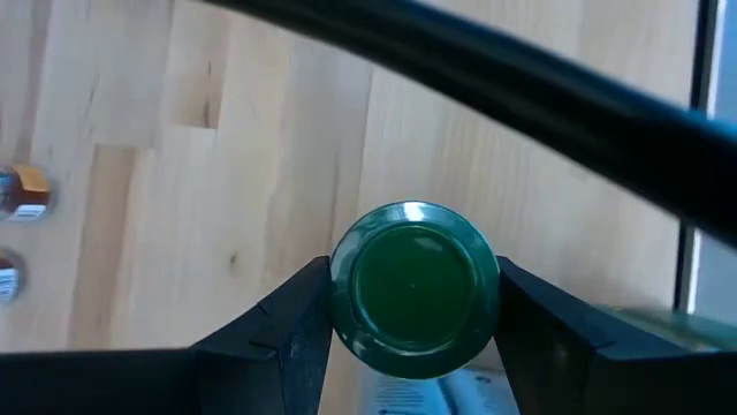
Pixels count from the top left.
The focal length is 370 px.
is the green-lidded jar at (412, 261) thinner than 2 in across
Yes

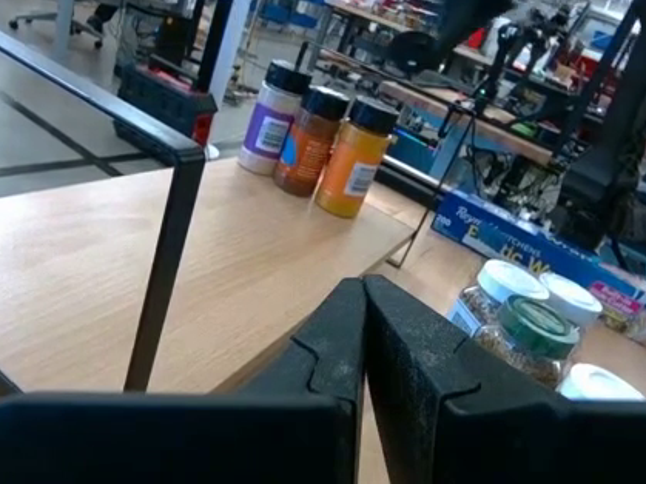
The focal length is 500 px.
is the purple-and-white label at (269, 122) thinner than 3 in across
Yes

